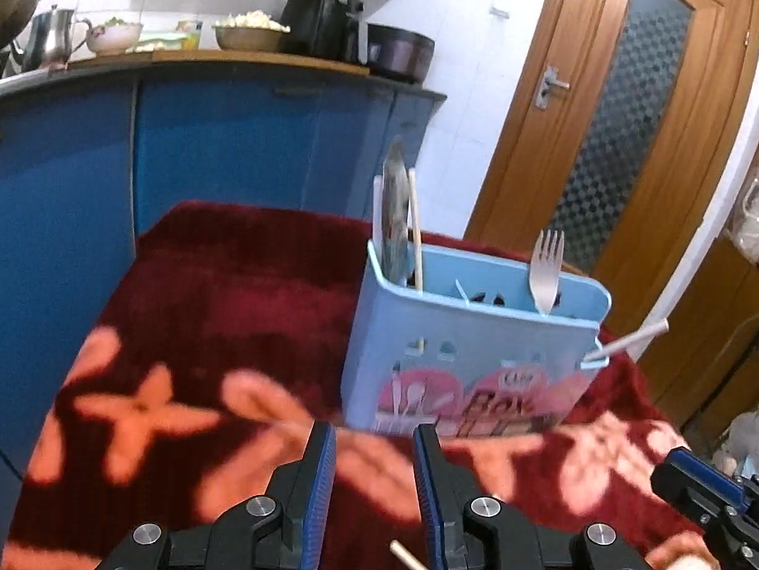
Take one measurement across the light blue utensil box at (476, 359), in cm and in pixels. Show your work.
Real span: about 12.7 cm
Edges: (465, 436), (491, 256)
Span in the image = sqrt((491 - 465)^2 + (436 - 256)^2) = 182 px
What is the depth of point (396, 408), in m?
0.237
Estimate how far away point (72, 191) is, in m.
0.364
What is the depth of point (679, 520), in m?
0.226
